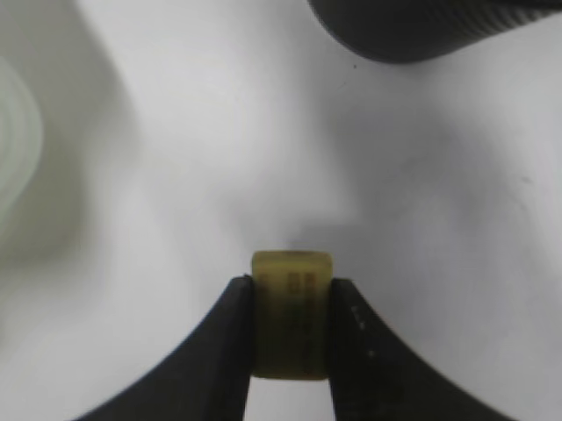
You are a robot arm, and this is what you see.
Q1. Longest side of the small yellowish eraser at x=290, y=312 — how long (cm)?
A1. 3.3 cm

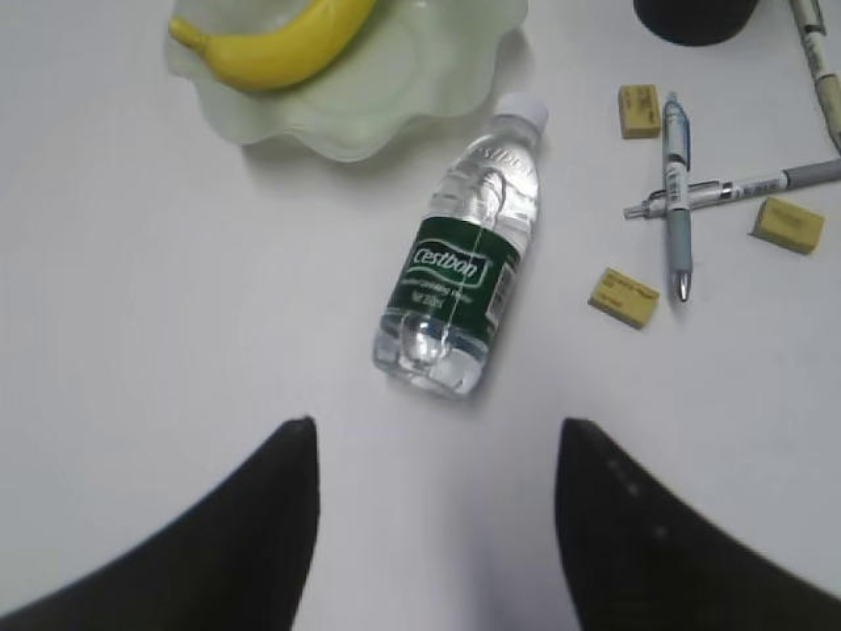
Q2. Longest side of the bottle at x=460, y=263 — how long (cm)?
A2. 17.5 cm

